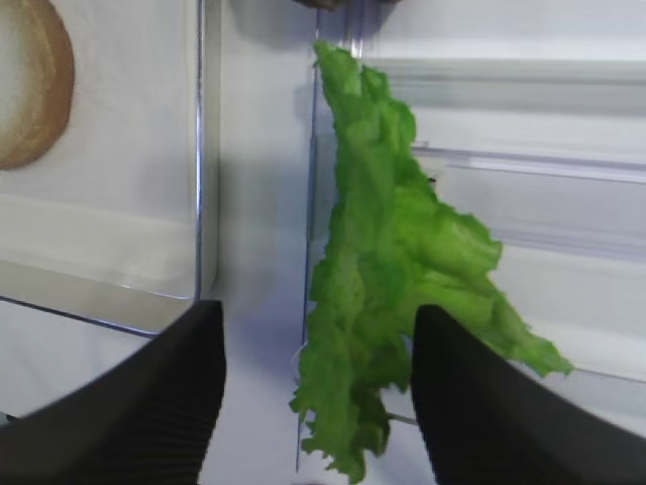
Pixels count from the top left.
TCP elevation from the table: 8.8 centimeters
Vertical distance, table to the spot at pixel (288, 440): 0.0 centimeters
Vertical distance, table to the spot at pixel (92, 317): 1.8 centimeters
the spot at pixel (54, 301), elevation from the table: 1.6 centimeters
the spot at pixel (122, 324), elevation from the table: 1.7 centimeters
